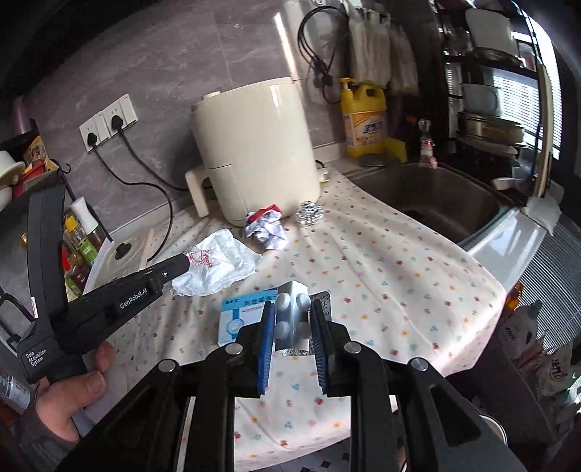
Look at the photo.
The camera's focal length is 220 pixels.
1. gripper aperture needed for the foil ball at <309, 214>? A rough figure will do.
roughly 4 cm
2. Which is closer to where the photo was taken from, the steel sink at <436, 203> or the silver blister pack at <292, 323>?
the silver blister pack
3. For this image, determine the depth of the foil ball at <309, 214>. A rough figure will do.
I'd say 36 cm.
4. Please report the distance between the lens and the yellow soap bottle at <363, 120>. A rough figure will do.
I'd estimate 52 cm.
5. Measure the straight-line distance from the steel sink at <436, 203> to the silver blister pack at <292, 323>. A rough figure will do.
My estimate is 60 cm.
